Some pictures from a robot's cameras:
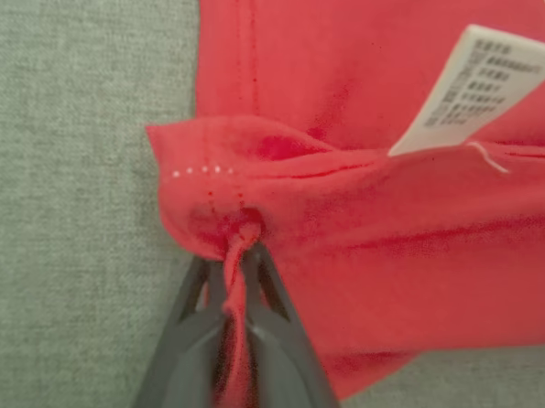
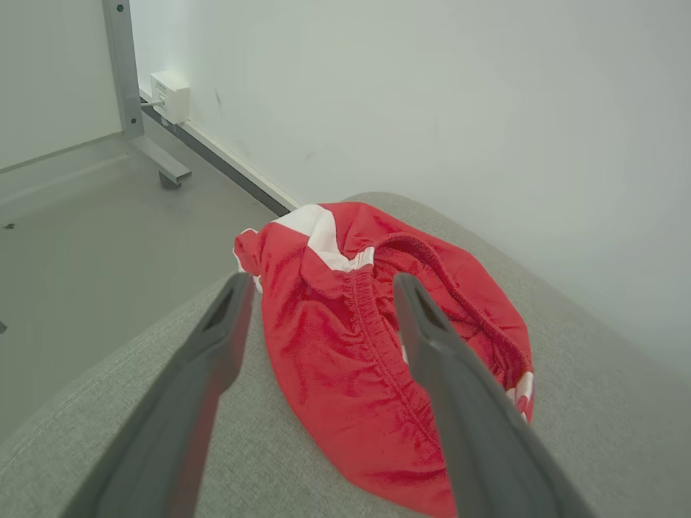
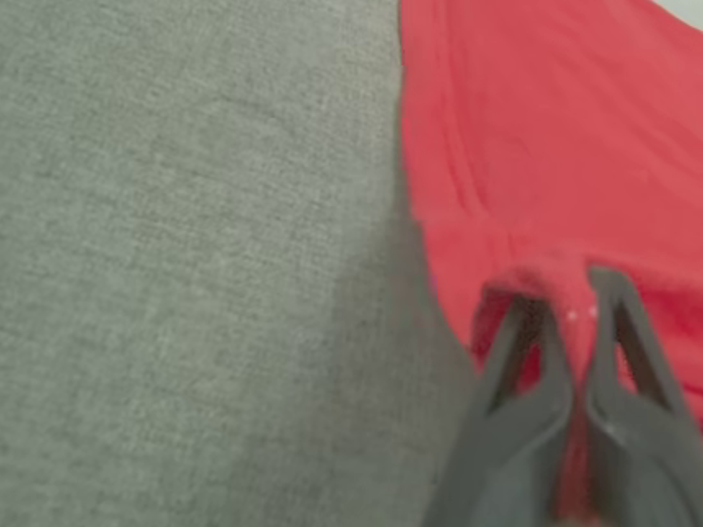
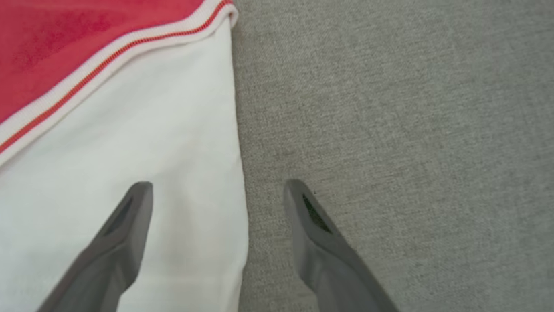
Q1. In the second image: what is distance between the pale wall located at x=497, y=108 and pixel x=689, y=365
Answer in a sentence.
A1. Going straight from the pale wall located at x=497, y=108 to pixel x=689, y=365 covers 43.8 centimeters.

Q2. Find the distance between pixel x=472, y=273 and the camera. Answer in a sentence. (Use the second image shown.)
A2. Pixel x=472, y=273 has a depth from the camera of 31.2 centimeters.

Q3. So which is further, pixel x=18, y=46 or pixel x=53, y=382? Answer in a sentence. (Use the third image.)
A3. Between pixel x=18, y=46 and pixel x=53, y=382, the more distant from the lens is pixel x=18, y=46.

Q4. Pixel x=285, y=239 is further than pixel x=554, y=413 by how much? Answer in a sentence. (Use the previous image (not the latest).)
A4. From the camera, pixel x=285, y=239 is more distant than pixel x=554, y=413 by 10.6 centimeters.

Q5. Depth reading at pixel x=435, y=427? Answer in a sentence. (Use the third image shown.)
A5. Measured from the camera, pixel x=435, y=427 is 16.9 centimeters away.

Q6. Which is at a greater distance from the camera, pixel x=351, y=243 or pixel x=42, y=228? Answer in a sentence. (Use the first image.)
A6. Of pixel x=351, y=243 and pixel x=42, y=228, the more remote from the camera is pixel x=351, y=243.

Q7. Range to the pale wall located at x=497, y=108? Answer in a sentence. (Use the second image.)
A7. As far as I can tell, the pale wall located at x=497, y=108 is 47.2 centimeters from the camera.

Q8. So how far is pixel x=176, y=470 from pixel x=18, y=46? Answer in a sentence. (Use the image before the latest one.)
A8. Between pixel x=176, y=470 and pixel x=18, y=46, the distance is 10.0 centimeters.

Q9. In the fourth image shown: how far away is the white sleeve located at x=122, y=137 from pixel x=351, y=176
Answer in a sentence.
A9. As the crow flies, pixel x=351, y=176 to the white sleeve located at x=122, y=137 is 9.7 centimeters.

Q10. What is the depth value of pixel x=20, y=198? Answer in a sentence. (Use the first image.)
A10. The camera sees pixel x=20, y=198 at a depth of 9.7 centimeters.

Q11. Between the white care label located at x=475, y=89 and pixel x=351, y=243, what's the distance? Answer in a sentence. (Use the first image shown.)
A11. From the white care label located at x=475, y=89 to pixel x=351, y=243 it is 4.5 centimeters.

